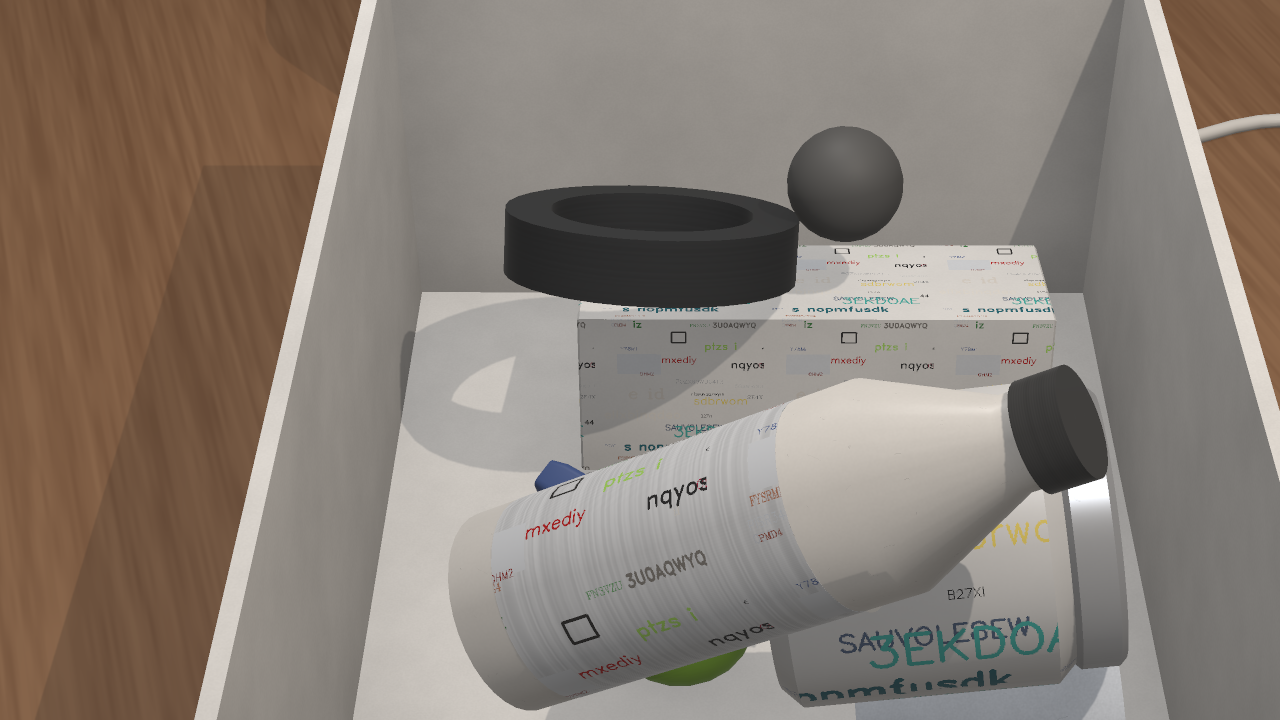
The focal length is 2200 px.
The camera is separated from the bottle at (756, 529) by fifty-six centimetres.
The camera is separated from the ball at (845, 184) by seventy-nine centimetres.
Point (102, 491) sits eighty-eight centimetres from the camera.
